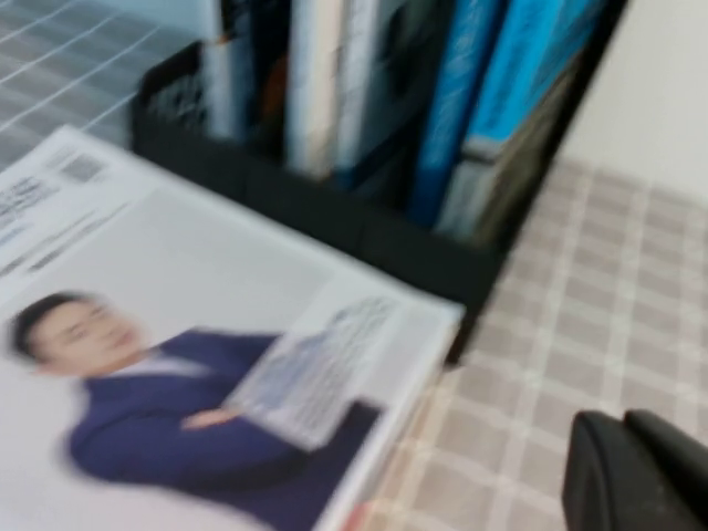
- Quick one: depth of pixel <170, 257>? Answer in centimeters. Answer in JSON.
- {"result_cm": 37.9}
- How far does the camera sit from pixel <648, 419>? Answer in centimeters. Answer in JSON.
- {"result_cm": 11.0}
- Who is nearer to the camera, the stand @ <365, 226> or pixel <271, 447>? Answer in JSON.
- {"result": "pixel <271, 447>"}
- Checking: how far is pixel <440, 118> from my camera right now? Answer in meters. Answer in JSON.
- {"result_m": 0.373}
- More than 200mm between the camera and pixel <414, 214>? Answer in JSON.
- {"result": true}
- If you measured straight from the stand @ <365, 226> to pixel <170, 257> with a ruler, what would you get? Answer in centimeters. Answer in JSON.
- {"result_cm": 11.1}
